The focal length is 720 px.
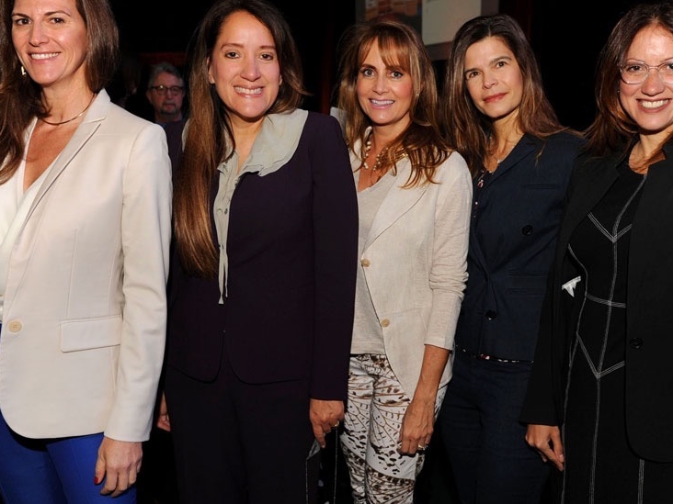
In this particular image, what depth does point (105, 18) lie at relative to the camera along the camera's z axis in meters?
1.60

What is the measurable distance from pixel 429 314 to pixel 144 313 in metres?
0.76

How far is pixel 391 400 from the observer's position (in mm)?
1918

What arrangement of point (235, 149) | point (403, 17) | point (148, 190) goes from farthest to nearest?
point (403, 17)
point (235, 149)
point (148, 190)

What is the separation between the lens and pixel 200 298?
1705mm

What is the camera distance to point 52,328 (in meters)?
1.49

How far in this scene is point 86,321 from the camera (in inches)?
59.3

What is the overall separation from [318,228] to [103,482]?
72 cm

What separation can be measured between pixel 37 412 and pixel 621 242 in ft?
4.21

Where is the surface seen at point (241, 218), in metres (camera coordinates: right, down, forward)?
(-0.22, -0.08, 1.66)

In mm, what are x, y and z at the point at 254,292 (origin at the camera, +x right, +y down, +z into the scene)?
(-190, 94, 1674)

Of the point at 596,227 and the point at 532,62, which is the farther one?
the point at 532,62

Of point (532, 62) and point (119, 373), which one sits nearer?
point (119, 373)

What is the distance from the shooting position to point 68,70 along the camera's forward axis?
1.57 m

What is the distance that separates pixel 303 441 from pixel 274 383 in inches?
6.5

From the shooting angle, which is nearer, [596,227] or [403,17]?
[596,227]

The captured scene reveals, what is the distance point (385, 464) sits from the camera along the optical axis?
1.93m

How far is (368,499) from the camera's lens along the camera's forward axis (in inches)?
78.7

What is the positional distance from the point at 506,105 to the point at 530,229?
0.38 meters

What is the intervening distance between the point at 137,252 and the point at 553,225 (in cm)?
103

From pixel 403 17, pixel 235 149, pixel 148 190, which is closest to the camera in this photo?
pixel 148 190

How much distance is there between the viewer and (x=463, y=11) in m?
4.65

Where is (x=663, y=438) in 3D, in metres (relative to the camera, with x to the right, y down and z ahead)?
(0.68, 0.39, 1.47)
